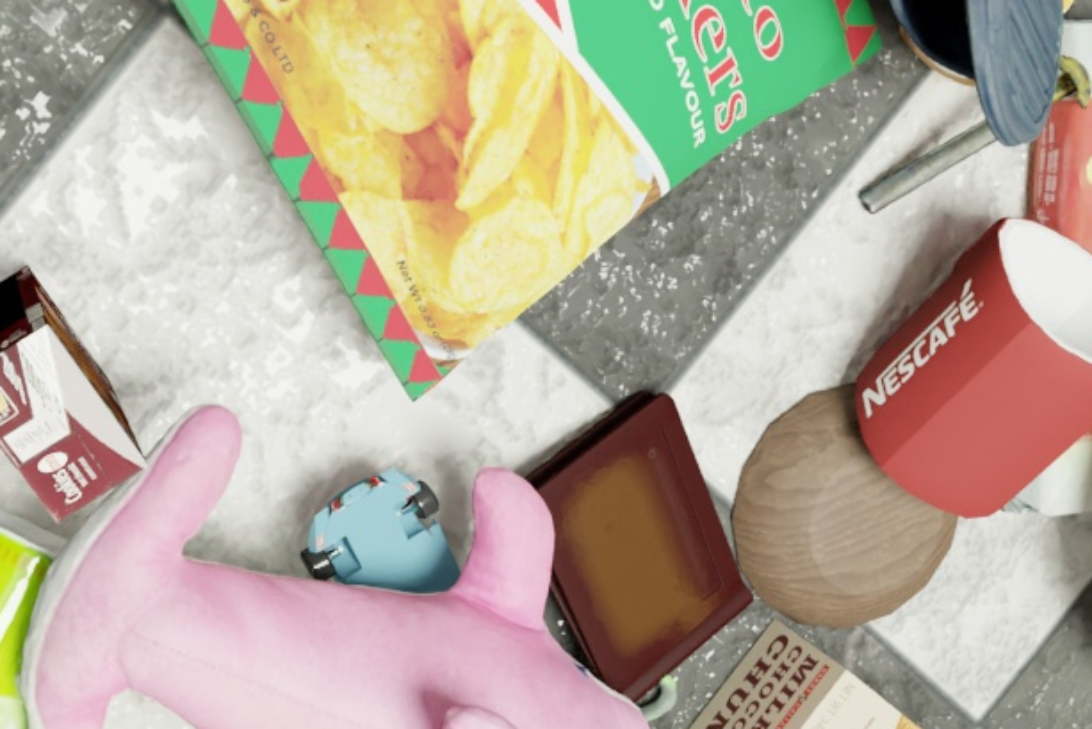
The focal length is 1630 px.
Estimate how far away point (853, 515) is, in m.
0.728
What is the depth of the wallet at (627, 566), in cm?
70.2
